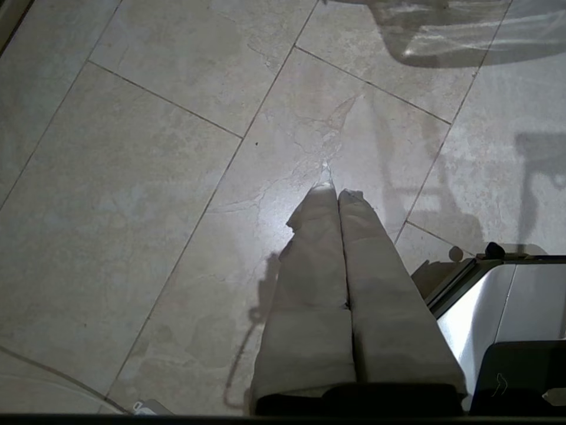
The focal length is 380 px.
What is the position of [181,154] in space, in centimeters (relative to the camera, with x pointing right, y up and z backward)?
(-18.9, 10.8, -72.9)

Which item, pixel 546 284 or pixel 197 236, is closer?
pixel 546 284

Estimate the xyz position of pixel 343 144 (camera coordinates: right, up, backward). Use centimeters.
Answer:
(11.3, 12.7, -72.0)

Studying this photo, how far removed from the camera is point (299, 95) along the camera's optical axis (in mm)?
731

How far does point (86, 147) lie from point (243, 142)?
11.55 inches

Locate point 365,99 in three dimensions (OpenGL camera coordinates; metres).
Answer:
(0.156, 0.215, -0.725)

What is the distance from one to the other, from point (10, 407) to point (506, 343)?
84.3 centimetres

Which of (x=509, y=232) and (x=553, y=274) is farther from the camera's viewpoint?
(x=509, y=232)

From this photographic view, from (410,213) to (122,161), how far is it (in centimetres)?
54.5

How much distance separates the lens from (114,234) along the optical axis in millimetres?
721

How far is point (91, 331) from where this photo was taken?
0.711 m

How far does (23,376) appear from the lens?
27.97 inches

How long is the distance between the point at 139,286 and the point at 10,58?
500mm

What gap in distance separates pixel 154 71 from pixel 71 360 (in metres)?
0.558

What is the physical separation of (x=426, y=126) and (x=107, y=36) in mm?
634

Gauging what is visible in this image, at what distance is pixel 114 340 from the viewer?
70.7cm

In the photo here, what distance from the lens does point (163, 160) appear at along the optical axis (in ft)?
2.391

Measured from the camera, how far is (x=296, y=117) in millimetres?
728

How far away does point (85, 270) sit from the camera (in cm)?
71.8

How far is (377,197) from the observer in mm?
711

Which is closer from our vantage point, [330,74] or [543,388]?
[543,388]
